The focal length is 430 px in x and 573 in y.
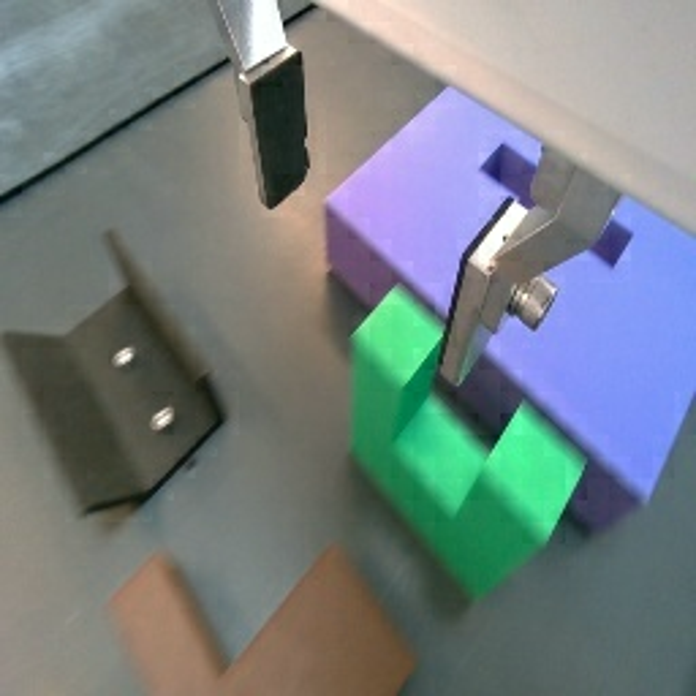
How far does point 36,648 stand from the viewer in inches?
8.99

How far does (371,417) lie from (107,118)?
1.178ft

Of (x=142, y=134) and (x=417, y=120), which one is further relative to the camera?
(x=142, y=134)

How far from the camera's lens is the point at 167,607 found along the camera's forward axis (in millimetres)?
210

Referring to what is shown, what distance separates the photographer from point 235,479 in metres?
0.268

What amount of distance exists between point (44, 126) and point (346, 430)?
1.144 ft

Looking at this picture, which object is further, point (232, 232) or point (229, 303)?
point (232, 232)

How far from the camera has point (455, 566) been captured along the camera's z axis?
0.775ft

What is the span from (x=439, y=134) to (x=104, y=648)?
33.3cm

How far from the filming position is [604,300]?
0.259m

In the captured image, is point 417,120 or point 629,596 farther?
point 417,120

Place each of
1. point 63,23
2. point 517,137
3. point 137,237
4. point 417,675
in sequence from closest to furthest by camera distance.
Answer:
point 417,675
point 517,137
point 137,237
point 63,23

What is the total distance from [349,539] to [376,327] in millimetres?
110

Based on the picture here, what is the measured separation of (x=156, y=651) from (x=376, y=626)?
10.6 centimetres

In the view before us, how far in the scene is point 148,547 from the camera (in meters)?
0.250

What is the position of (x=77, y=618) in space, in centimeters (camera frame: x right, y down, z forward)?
(-14.7, 11.4, 23.4)

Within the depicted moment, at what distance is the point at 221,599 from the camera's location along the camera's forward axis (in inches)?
9.40

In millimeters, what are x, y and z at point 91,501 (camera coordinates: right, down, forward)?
(-134, 62, 226)

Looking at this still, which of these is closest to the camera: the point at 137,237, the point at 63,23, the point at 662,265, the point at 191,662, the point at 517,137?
the point at 191,662

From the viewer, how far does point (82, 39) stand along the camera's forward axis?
15.47 inches

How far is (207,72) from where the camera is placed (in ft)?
1.488

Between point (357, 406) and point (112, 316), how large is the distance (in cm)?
19.9

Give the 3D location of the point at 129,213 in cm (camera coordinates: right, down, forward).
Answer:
(-18.3, -8.7, 36.5)
